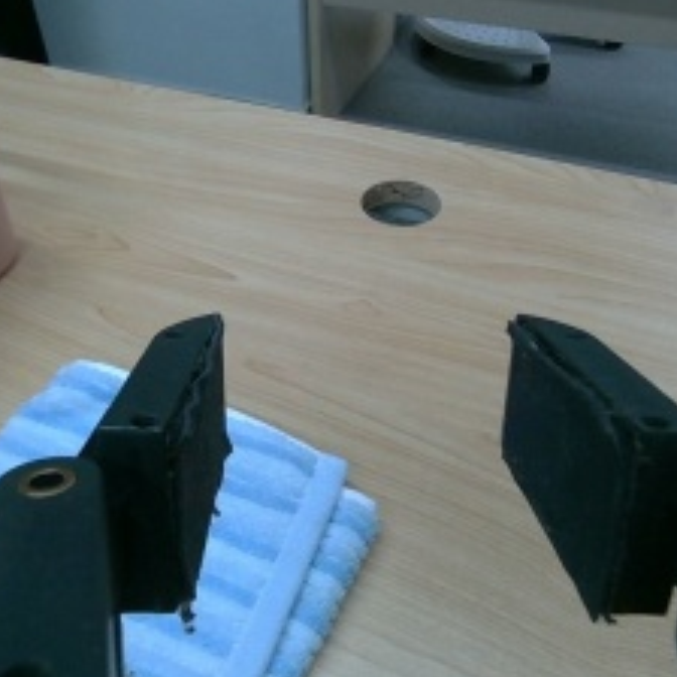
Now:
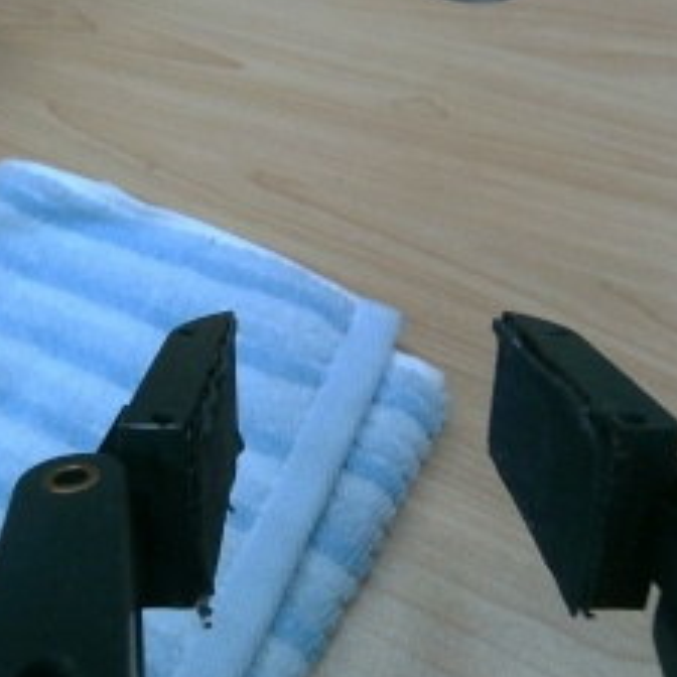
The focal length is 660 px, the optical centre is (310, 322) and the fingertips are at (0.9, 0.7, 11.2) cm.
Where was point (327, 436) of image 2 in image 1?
[301, 544]
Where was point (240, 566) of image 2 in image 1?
[247, 629]
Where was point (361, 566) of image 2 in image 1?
[324, 629]
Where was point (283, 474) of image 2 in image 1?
[273, 570]
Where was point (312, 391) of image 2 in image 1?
[290, 516]
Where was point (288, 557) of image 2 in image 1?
[278, 623]
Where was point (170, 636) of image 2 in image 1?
[204, 674]
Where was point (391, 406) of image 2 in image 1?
[341, 524]
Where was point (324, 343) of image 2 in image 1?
[297, 484]
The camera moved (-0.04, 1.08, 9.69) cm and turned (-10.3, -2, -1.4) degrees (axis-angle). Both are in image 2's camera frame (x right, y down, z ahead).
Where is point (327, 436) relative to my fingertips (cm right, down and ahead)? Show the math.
In image 1: (301, 544)
Lens distortion: small, but the point shifts too little to triangulate reliably
Depth by eye ≈ 14.9 cm
Right of the camera = (x − centre x) × depth ÷ focal length = (327 − 310) × 14.9 ÷ 660 = 0.4 cm
Down from the camera = (y − centre y) × depth ÷ focal length = (436 − 322) × 14.9 ÷ 660 = 2.6 cm
Offset = (right, down, depth) − fingertips = (0.4, 2.6, 14.9) − (0.9, 0.7, 11.2) = (-0.5, 1.9, 3.7) cm
Between the fingers? no
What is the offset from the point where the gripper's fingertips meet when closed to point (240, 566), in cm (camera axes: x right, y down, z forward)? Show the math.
In image 1: (247, 629)
Lens distortion: small
Without the rotation = (247, 629) rotated by (10.3, 2, 1.4) degrees = (268, 493)
Shift in y = 493 − 566 = -73 px
Pixels from centre = 493 − 322 = 171 px
Depth = (focal length × move down − pixels from centre × move ahead) ÷ shift = (660 × 1.08 − 171 × 9.69) ÷ (-73) = (712.8 − 1656.99) ÷ (-73) = -944.19 ÷ (-73) = 12.9 cm
Right of the camera = (x − centre x) × depth ÷ focal length = (240 − 310) × 12.9 ÷ 660 = -1.4 cm
Down from the camera = (y − centre y) × depth ÷ focal length = (566 − 322) × 12.9 ÷ 660 = 4.8 cm
Offset = (right, down, depth) − fingertips = (-1.4, 4.8, 12.9) − (0.9, 0.7, 11.2) = (-2.3, 4.1, 1.7) cm
Between the fingers? no
